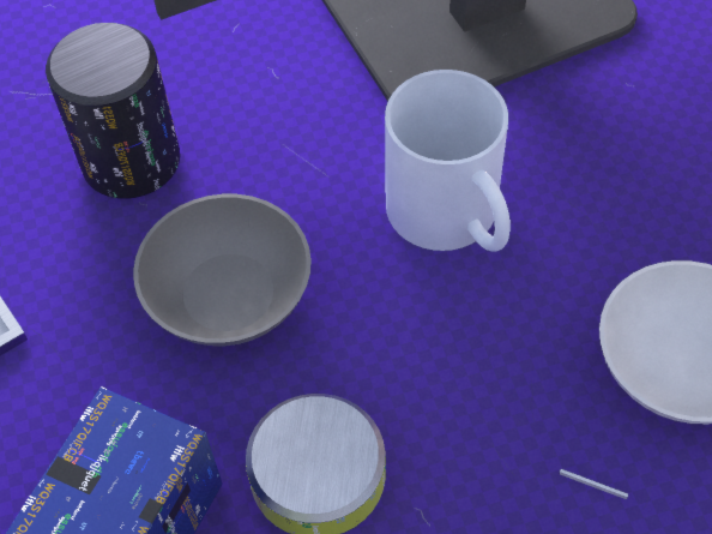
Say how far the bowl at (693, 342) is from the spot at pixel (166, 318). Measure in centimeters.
35.1 cm
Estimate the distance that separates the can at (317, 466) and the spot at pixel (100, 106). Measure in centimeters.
27.5 cm
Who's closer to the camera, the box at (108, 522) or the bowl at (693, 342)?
The box
